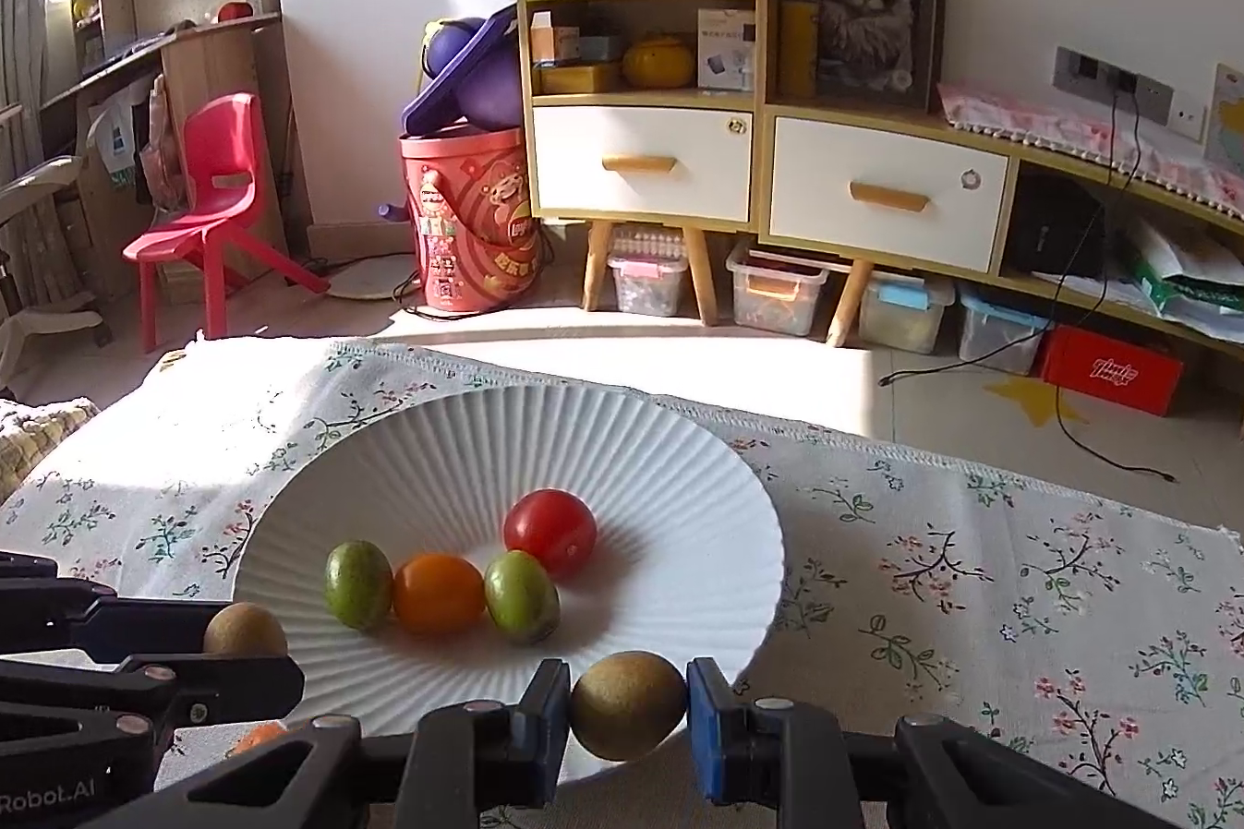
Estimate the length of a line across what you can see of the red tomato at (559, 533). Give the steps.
Physical size ~ 3.7 cm
Endpoints: (514, 505), (591, 554)
Apparent size = sqrt((591 - 514)**2 + (554 - 505)**2) = 91 px
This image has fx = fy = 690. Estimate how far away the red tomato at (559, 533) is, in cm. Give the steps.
Depth = focal length * physical size / apparent size = 690 * 3.7 / 91 = 28.1 cm
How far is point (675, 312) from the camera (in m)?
1.220
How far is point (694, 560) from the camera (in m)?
0.265
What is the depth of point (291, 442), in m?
0.372
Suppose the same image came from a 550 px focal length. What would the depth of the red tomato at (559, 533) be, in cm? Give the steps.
Depth = focal length * physical size / apparent size = 550 * 3.7 / 91 = 22.4 cm
